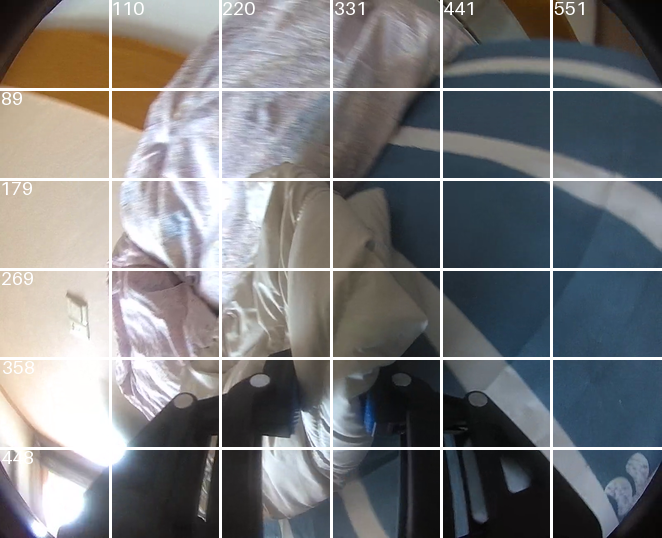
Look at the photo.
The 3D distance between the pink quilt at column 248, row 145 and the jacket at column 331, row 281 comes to 23 cm.
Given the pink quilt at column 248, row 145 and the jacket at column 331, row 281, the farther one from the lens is the pink quilt.
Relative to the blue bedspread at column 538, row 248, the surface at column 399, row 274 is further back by 9 cm.
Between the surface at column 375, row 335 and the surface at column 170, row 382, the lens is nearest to the surface at column 375, row 335.
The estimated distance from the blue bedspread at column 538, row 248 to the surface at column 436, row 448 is 12 cm.
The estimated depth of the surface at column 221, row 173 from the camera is 27 cm.
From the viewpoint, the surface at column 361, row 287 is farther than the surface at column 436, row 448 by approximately 5 cm.
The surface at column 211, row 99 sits 23 cm from the camera.
